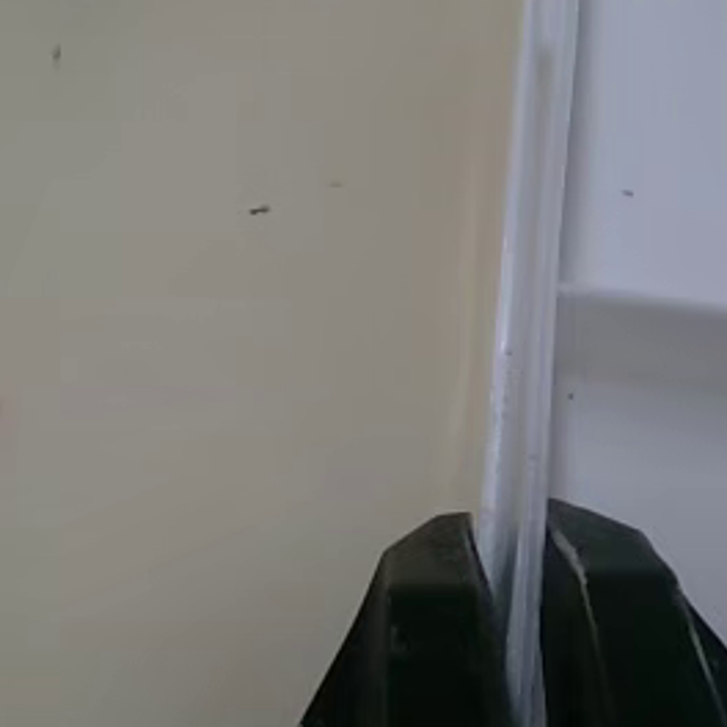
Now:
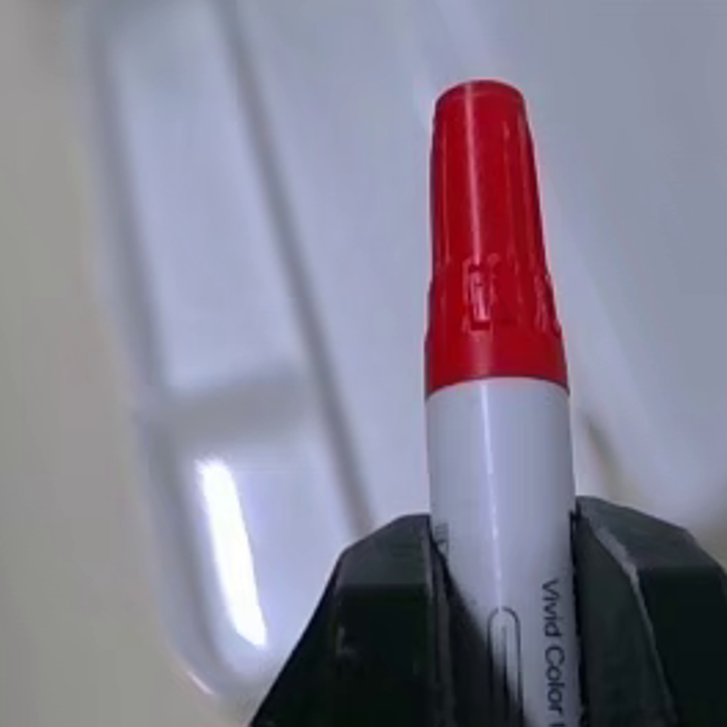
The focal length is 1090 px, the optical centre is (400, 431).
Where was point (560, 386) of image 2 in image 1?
moved
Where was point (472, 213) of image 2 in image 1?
moved
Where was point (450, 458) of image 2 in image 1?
moved
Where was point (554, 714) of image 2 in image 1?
moved
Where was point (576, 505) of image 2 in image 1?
on the gripper
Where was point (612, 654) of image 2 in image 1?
on the gripper
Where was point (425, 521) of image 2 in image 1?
on the gripper
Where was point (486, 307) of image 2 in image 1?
moved
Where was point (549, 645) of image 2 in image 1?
moved
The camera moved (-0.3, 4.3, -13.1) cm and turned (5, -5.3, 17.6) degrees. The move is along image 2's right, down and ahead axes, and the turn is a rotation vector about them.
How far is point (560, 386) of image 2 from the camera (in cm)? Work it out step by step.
In image 1: it moved, so can't triangulate
Depth by eye ≈ 10.0 cm
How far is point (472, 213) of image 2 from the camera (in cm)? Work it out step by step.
In image 1: it moved, so can't triangulate
Depth by eye ≈ 10.5 cm
